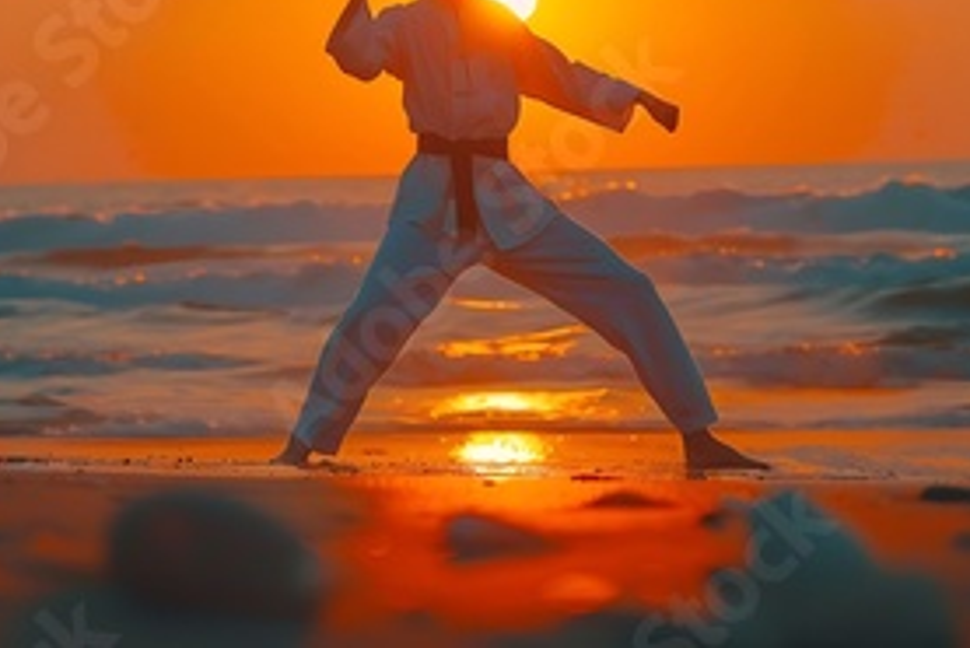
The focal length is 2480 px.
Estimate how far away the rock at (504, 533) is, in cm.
460.2
